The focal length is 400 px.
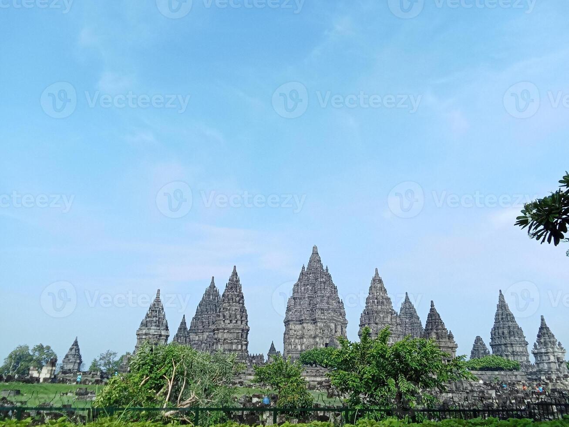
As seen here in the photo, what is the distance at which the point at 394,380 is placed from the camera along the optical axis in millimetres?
16938

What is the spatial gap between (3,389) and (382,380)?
30217mm

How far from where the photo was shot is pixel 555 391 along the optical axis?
38.5 meters

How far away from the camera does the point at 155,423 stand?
986 cm

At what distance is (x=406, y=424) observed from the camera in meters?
9.70

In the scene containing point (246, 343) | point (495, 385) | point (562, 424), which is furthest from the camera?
point (246, 343)

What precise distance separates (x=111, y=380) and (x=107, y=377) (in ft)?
112

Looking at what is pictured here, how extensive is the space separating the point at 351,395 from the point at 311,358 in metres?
60.6

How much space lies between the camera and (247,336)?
6950 centimetres

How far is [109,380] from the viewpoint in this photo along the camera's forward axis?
16750 mm

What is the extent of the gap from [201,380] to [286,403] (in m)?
7.58

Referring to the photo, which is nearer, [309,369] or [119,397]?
[119,397]

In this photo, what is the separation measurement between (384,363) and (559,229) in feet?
31.8

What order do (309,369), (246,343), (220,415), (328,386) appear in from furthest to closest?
(246,343)
(309,369)
(328,386)
(220,415)

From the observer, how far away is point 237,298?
70.4m

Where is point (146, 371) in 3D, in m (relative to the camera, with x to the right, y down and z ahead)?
(-6.25, 7.15, 18.34)

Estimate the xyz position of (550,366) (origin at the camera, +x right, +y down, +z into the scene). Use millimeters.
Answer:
(49877, 28741, 76062)

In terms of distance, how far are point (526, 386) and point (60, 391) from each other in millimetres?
52225

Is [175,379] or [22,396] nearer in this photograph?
[175,379]

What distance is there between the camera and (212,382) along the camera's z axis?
18.8 metres

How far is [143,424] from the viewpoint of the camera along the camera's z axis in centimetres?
955

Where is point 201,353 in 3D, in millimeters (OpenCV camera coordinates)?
(-4085, 6912, 20000)

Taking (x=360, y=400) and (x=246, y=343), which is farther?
(x=246, y=343)
